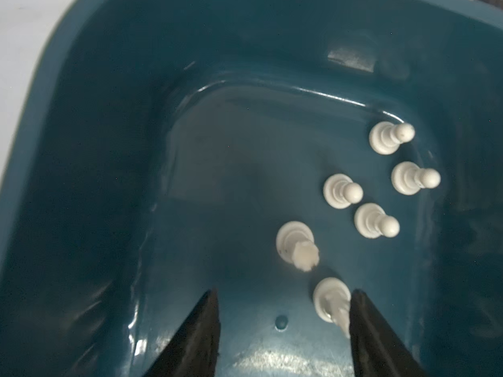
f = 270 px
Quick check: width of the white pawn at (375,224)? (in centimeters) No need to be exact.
2
